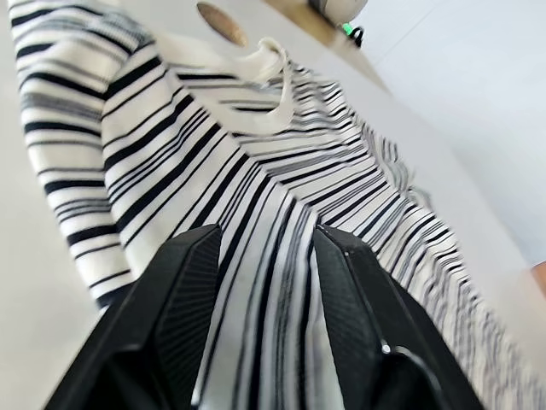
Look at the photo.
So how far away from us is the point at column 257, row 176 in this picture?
The camera is 154 mm from the point at column 257, row 176.
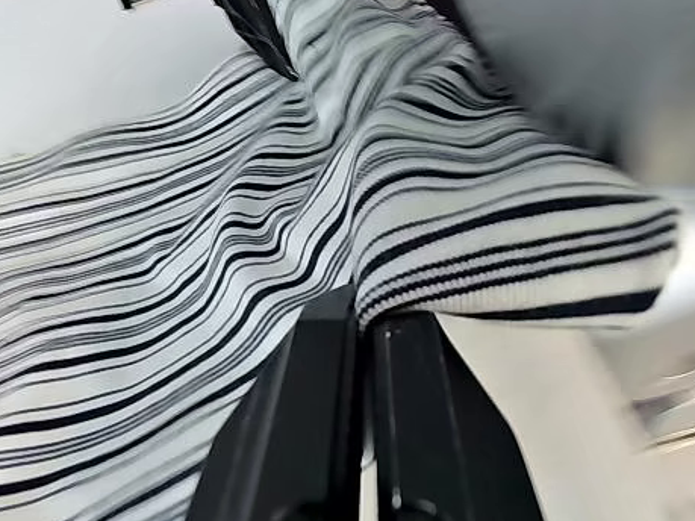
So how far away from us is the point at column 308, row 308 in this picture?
The camera is 78 mm from the point at column 308, row 308.
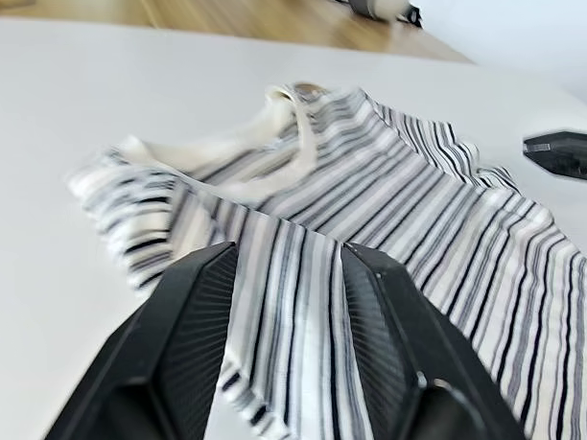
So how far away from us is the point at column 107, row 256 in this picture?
The camera is 148 mm from the point at column 107, row 256.
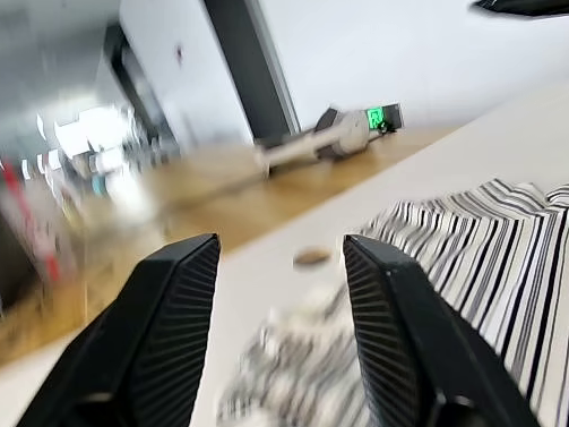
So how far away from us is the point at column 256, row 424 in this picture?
The camera is 232 mm from the point at column 256, row 424.
